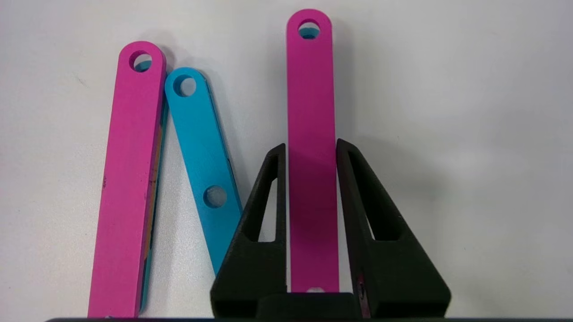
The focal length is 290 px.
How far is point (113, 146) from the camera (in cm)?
12.3
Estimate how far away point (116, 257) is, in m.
0.12
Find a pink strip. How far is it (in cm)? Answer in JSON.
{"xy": [309, 52], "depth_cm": 12.2}
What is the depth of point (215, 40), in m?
0.13
